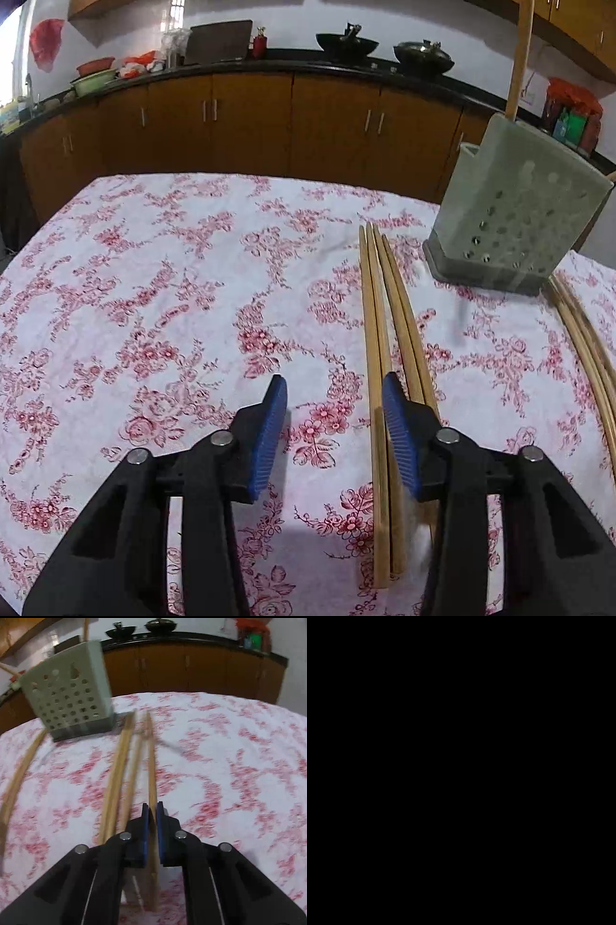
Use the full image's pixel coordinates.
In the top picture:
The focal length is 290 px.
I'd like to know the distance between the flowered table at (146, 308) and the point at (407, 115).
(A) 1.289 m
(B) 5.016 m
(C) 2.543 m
A
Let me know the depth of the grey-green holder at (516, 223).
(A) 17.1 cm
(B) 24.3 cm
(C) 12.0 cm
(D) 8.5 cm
A
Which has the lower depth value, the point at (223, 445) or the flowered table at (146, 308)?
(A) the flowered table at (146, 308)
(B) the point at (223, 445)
B
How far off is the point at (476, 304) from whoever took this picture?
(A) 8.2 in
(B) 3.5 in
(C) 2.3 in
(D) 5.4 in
A
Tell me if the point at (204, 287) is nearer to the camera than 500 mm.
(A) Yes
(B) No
A
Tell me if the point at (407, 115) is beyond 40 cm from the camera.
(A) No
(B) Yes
B
